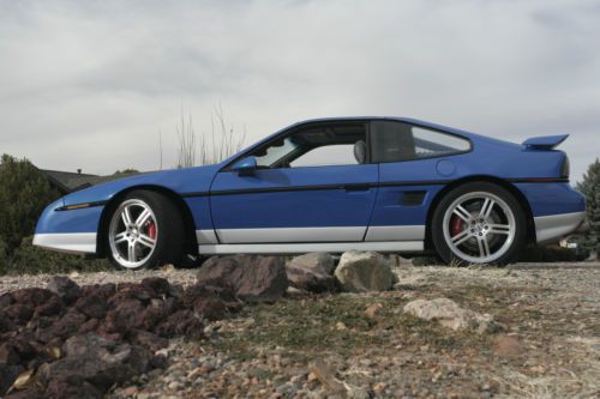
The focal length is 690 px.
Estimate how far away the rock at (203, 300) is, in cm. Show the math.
Endpoints: (183, 301), (226, 301)
True size: about 24.8 cm
Size in the image = 226 - 183 = 43 px
Distance from the camera = focal length * true size / size in the image = 690 * 24.8 / 43 = 398.0 cm
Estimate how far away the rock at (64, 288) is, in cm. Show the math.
Endpoints: (51, 277), (78, 298)
True size: about 20.8 cm
Size in the image = sqrt((78 - 51)^2 + (298 - 277)^2) = 34 px
Distance from the camera = focal length * true size / size in the image = 690 * 20.8 / 34 = 422.1 cm
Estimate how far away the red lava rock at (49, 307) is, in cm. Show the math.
Endpoints: (36, 316), (60, 297)
True size: about 16.8 cm
Size in the image = sqrt((60 - 36)^2 + (316 - 297)^2) = 31 px
Distance from the camera = focal length * true size / size in the image = 690 * 16.8 / 31 = 373.9 cm
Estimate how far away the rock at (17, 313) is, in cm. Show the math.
Endpoints: (0, 314), (33, 314)
True size: about 18.4 cm
Size in the image = 33 - 0 = 33 px
Distance from the camera = focal length * true size / size in the image = 690 * 18.4 / 33 = 384.7 cm
